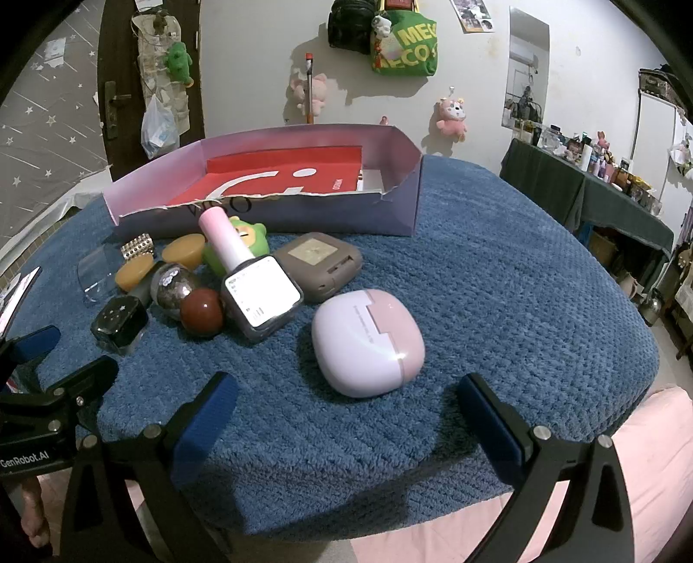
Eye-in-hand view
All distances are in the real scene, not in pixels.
The distance separating the spot at pixel (157, 371) and the spot at pixel (270, 134) is roughly 36.6 cm.
Of the spot at pixel (270, 134) and the spot at pixel (274, 202), the camera is closer to the spot at pixel (274, 202).
From the viewpoint of this photo, the spot at pixel (562, 356) is 12.0 cm away.
A string stretched from the spot at pixel (377, 497) to the spot at pixel (426, 145) would measure 158.1 cm.
